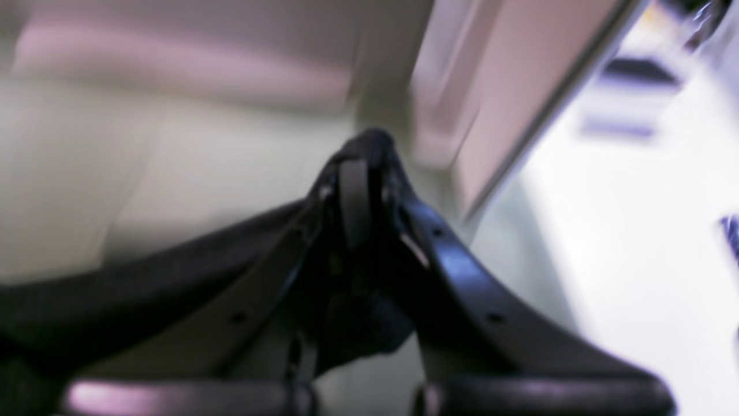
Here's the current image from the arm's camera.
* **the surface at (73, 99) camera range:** 40.2 centimeters
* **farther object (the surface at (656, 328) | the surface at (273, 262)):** the surface at (656, 328)
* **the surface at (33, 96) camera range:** 39.2 centimeters
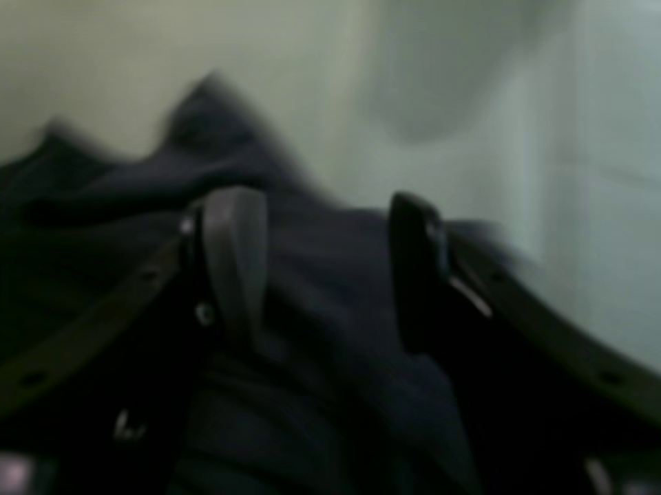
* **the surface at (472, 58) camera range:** 24.9 centimeters
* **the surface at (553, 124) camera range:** 23.3 centimeters
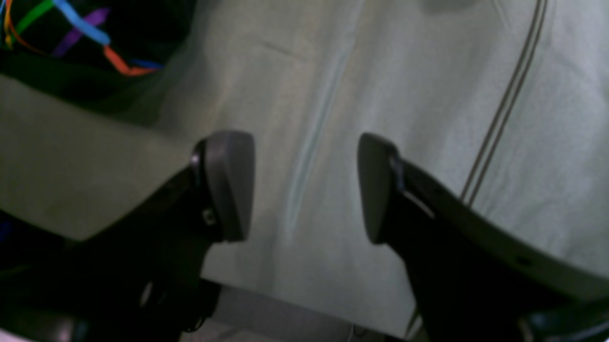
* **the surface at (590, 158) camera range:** 20.8 centimeters
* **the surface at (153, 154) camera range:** 18.8 centimeters
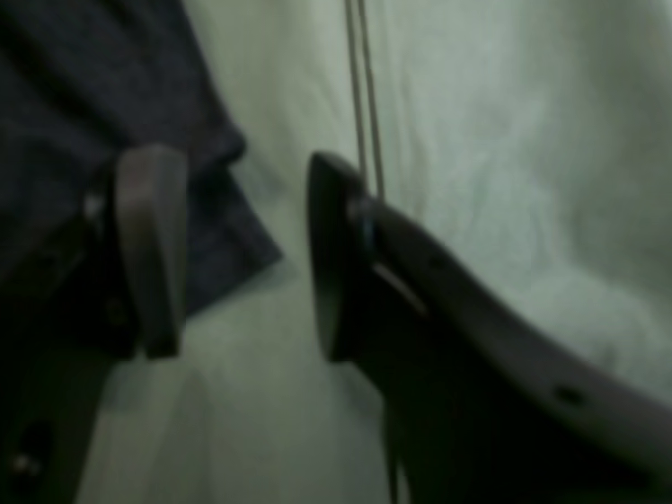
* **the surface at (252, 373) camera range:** 17.9 centimeters
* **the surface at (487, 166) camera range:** 23.2 centimeters
